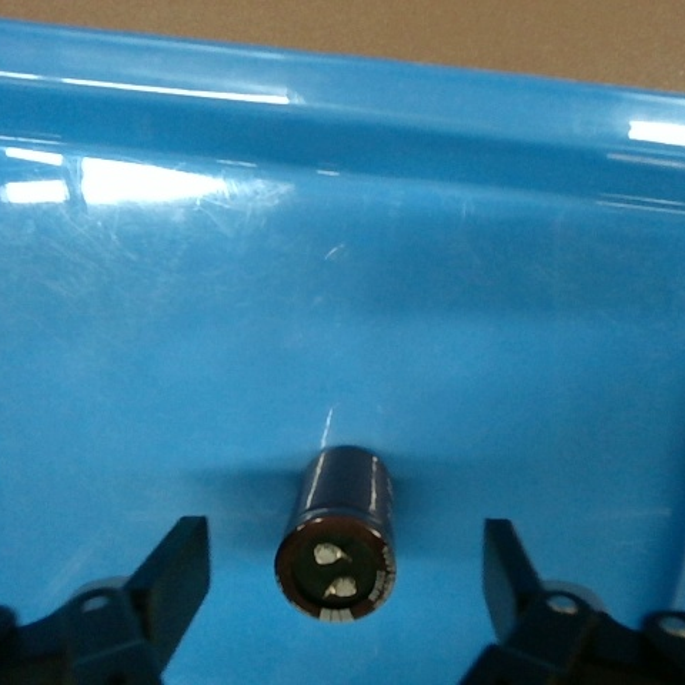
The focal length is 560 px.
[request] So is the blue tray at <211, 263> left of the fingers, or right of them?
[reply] left
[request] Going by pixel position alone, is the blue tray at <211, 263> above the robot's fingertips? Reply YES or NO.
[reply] YES
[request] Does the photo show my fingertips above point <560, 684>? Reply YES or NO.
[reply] YES
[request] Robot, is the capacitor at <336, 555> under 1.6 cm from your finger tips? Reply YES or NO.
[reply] NO
